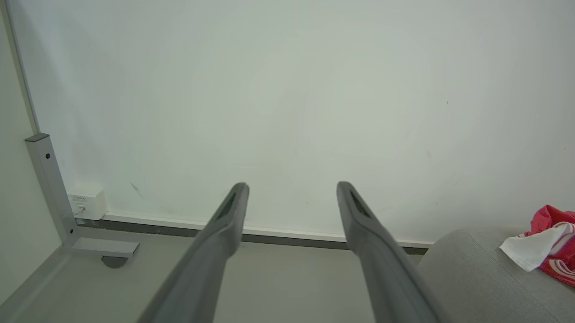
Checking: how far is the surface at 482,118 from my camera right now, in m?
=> ~0.639 m
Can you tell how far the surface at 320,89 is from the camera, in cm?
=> ~57.6 cm
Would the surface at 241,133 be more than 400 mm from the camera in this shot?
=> Yes
